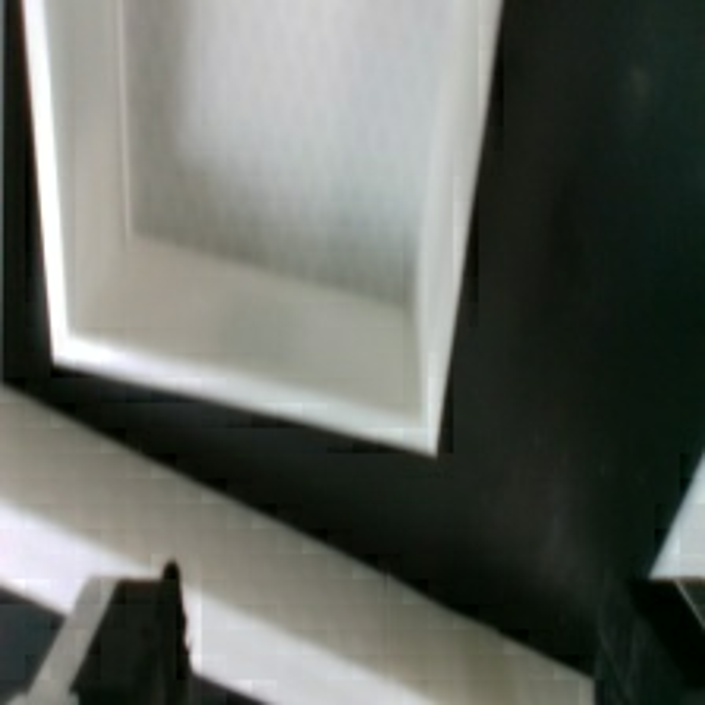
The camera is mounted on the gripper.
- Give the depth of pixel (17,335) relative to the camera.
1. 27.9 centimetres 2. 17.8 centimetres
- 2
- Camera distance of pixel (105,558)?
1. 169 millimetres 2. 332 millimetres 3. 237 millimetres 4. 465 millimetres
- 1
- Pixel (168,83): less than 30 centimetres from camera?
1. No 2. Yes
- 2
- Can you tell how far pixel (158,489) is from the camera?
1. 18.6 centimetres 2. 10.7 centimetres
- 1
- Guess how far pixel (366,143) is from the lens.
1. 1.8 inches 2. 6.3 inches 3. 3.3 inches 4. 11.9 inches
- 2
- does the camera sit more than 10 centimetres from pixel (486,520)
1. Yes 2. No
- 1
